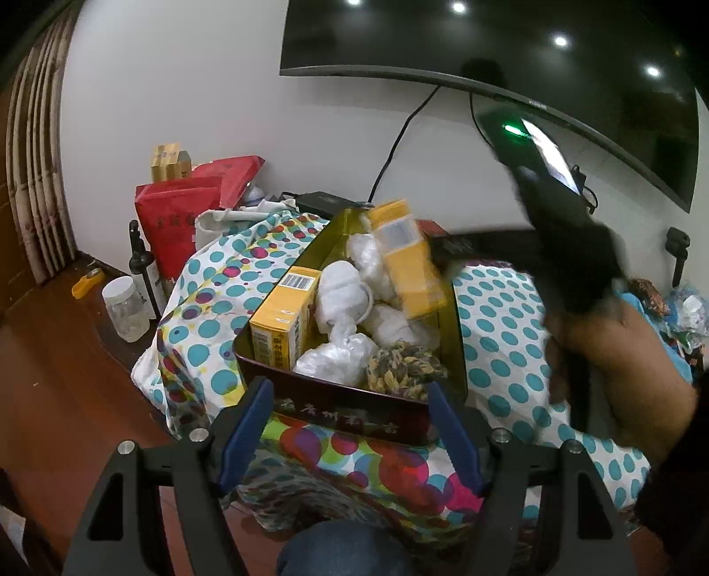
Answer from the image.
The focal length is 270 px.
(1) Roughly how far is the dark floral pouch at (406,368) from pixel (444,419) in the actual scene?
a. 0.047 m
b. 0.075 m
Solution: b.
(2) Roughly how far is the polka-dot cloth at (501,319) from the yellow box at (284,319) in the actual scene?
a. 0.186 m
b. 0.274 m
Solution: b.
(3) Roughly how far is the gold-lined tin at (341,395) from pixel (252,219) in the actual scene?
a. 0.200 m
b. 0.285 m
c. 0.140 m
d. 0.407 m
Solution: d.
